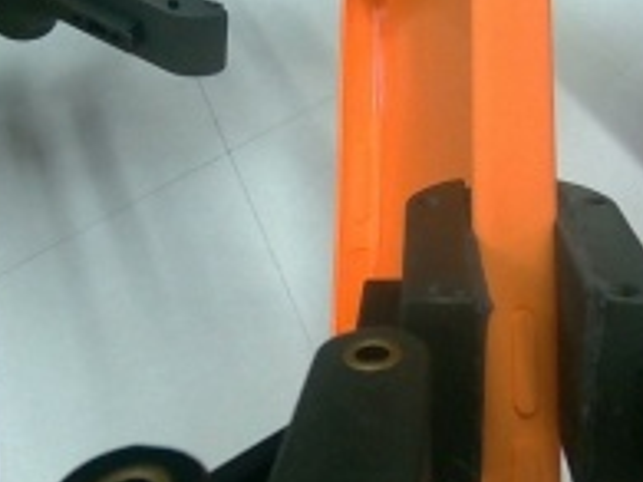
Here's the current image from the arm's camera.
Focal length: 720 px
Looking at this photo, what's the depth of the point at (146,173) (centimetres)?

approx. 30.7 cm

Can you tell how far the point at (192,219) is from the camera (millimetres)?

approx. 284 mm

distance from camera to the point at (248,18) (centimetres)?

approx. 34.2 cm

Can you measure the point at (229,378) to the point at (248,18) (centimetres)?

approx. 17.9 cm

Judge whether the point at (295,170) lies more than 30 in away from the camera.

no

